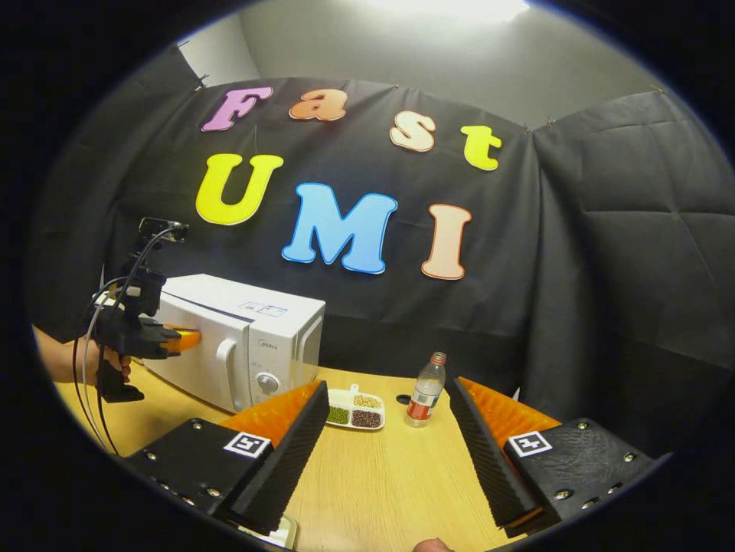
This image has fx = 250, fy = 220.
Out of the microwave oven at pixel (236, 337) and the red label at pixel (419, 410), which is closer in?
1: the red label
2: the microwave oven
2
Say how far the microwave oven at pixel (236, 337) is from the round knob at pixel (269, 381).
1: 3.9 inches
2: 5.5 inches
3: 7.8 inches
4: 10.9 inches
1
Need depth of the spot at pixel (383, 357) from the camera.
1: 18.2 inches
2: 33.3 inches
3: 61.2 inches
2
